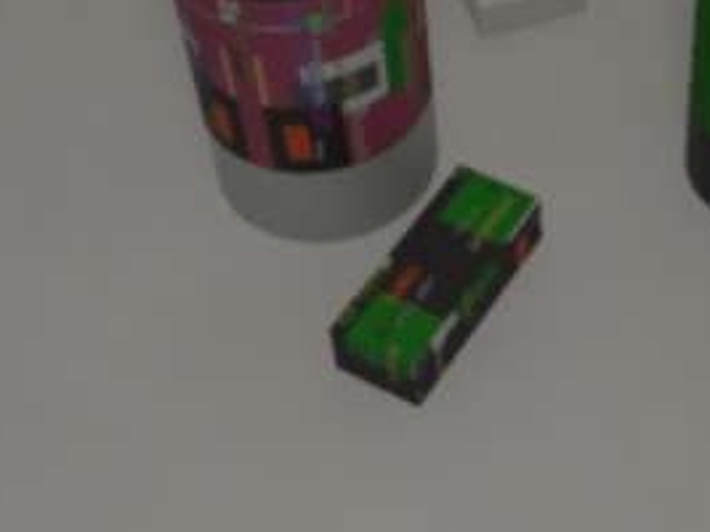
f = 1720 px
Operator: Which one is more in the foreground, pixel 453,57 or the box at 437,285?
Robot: Between pixel 453,57 and the box at 437,285, the one more in the foreground is the box at 437,285.
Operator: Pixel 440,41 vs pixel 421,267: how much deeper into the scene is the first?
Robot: Pixel 440,41 is farther from the camera than pixel 421,267 by 4.1 inches.
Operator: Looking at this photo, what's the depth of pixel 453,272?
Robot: The range from the camera to pixel 453,272 is 24.0 inches.
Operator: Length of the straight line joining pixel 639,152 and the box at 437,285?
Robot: Pixel 639,152 and the box at 437,285 sit about 4.5 inches from each other.
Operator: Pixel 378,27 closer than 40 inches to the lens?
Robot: yes
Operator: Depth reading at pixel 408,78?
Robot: The distance between the lens and pixel 408,78 is 24.2 inches.
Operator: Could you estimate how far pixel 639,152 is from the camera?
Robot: Relative to the camera, pixel 639,152 sits at a depth of 26.3 inches.
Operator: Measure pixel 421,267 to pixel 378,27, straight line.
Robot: Going straight from pixel 421,267 to pixel 378,27 covers 3.5 inches.
